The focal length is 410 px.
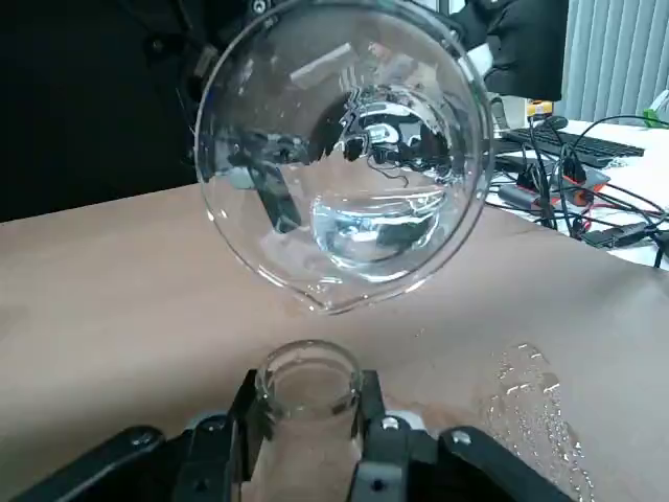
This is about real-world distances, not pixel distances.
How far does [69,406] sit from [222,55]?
37.4 centimetres

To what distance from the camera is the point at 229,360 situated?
421 millimetres

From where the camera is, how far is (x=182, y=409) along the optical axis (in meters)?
0.365

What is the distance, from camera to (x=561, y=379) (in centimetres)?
33.8

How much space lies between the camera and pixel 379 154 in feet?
0.614

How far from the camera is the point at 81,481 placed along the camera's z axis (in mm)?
88

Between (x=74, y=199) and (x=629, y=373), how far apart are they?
131.0 cm

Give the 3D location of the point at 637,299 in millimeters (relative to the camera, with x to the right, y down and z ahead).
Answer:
(316, 49, 422)

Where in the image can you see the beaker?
[346, 157]

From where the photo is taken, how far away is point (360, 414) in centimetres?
13.0

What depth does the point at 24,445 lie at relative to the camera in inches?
13.80

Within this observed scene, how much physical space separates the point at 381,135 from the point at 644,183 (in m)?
0.737

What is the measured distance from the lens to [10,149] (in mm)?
1066

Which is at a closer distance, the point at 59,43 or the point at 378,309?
the point at 378,309

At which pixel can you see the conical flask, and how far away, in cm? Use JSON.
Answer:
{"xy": [307, 385], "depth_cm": 16.2}

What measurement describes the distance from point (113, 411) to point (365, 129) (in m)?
0.356

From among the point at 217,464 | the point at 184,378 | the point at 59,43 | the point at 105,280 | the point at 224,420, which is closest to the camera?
the point at 217,464

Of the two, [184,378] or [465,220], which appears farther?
[184,378]

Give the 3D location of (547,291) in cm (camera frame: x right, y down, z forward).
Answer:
(24.0, 4.4, 45.8)
